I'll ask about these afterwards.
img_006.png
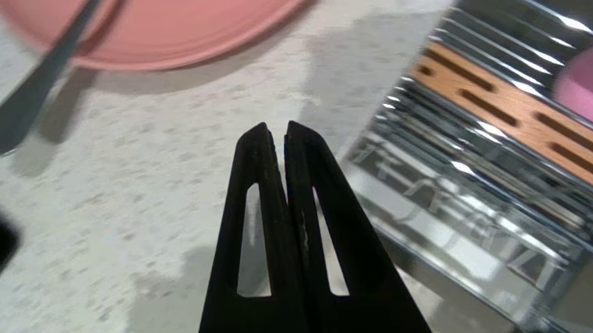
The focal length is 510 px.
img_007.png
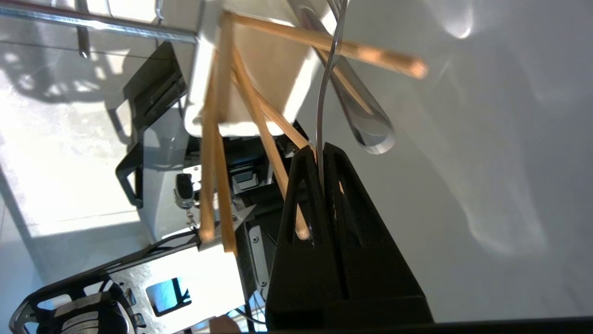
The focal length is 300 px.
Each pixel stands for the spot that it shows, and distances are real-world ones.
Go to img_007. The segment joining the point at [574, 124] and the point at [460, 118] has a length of 47 millimeters.
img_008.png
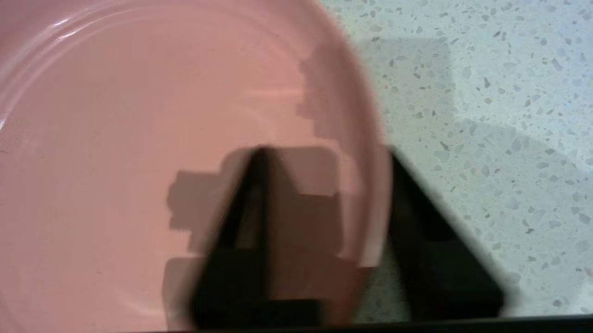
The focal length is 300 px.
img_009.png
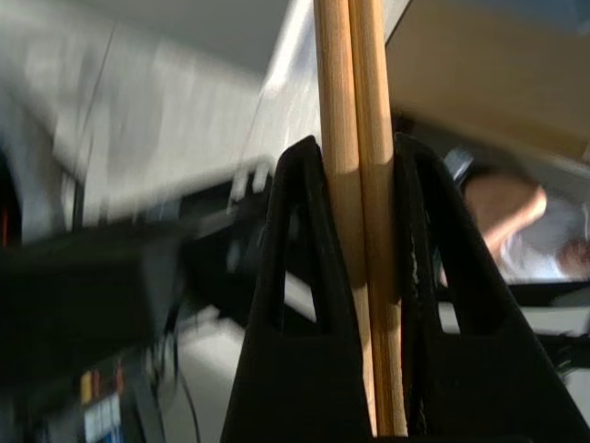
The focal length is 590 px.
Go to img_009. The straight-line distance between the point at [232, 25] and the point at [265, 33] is 23 millimeters.
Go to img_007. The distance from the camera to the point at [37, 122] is 733 millimeters.
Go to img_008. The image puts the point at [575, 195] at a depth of 117 millimeters.
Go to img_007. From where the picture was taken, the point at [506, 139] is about 142 millimeters away.
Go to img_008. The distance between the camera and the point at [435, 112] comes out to 127 millimeters.
